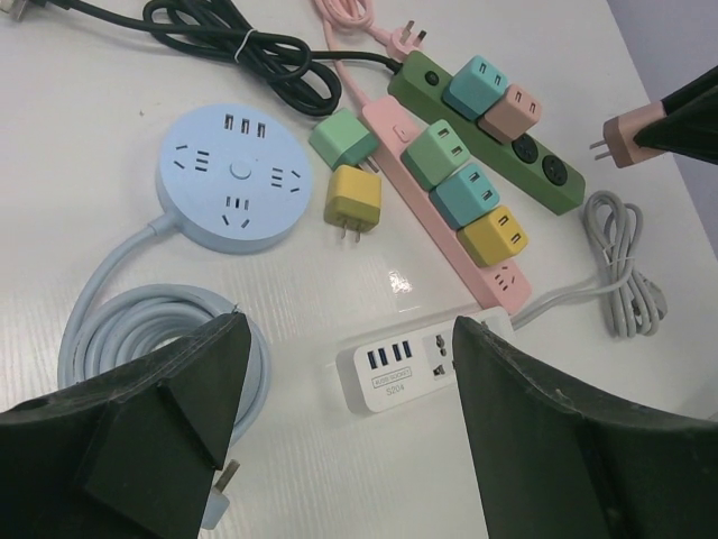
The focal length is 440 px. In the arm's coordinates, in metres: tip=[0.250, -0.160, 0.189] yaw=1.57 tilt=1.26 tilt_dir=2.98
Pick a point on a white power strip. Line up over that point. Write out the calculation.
White power strip: at (389, 371)
Where the gripper would land: (243, 372)
Gap right in the image ≈ 0.100 m
Gap up in the image ≈ 0.004 m
Image right, in the arm's axes = (cos(yaw), sin(yaw)) = (cos(1.57), sin(1.57)) = (0.001, 1.000)
Image up, in the arm's axes = (-sin(yaw), cos(yaw)) = (-1.000, 0.001)
Move = gap right × image right + gap up × image up = 0.100 × (0.001, 1.000) + 0.004 × (-1.000, 0.001) = (-0.004, 0.100) m
Target = tip + move = (0.250, -0.160) + (-0.004, 0.100) = (0.246, -0.060) m
Distance to move = √((-0.004)² + 0.100²) = 0.100 m
Lined up to begin with (within 0.02 m)? 0.100 ≥ 0.02, so no
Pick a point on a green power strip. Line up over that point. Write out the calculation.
Green power strip: at (524, 162)
Where the gripper would land: (243, 372)
Gap right in the image ≈ 0.262 m
Gap up in the image ≈ 0.226 m
Image right, in the arm's axes = (cos(yaw), sin(yaw)) = (cos(1.57), sin(1.57)) = (0.001, 1.000)
Image up, in the arm's axes = (-sin(yaw), cos(yaw)) = (-1.000, 0.001)
Move = gap right × image right + gap up × image up = 0.262 × (0.001, 1.000) + 0.226 × (-1.000, 0.001) = (-0.226, 0.262) m
Target = tip + move = (0.250, -0.160) + (-0.226, 0.262) = (0.024, 0.102) m
Distance to move = √((-0.226)² + 0.262²) = 0.346 m
Lined up to begin with (within 0.02 m)? 0.346 ≥ 0.02, so no
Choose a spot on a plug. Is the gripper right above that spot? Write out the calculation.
Plug: at (622, 128)
Where the gripper would land: (243, 372)
Gap right in the image ≈ 0.267 m
Gap up in the image ≈ 0.201 m
Image right, in the arm's axes = (cos(yaw), sin(yaw)) = (cos(1.57), sin(1.57)) = (0.001, 1.000)
Image up, in the arm's axes = (-sin(yaw), cos(yaw)) = (-1.000, 0.001)
Move = gap right × image right + gap up × image up = 0.267 × (0.001, 1.000) + 0.201 × (-1.000, 0.001) = (-0.201, 0.267) m
Target = tip + move = (0.250, -0.160) + (-0.201, 0.267) = (0.049, 0.107) m
Distance to move = √((-0.201)² + 0.267²) = 0.334 m
Lined up (within 0.02 m)? 0.334 ≥ 0.02, so no
